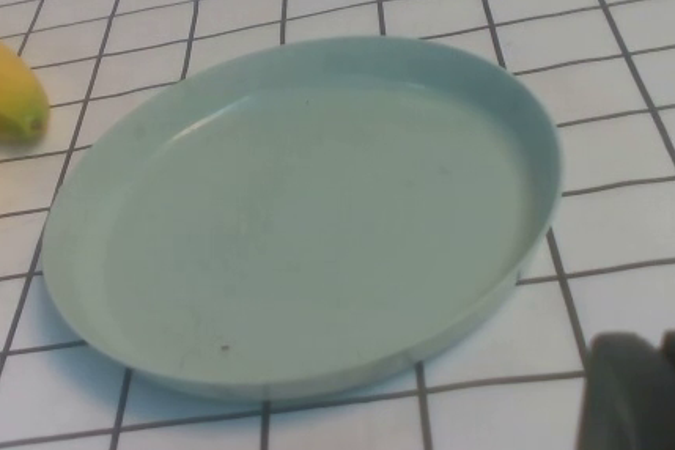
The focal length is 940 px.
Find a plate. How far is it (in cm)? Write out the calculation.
Pixel: (310, 213)
Endpoints: (50, 292), (558, 147)
Apparent size = √((558 − 50)² + (292 − 147)²) = 528 px
Physical size ≈ 18.0 cm
Depth = focal length × physical size / apparent size = 940 × 18.0 / 528 = 32.0 cm
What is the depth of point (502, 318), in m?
0.291
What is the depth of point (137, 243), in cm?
35.1
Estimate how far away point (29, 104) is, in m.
0.409
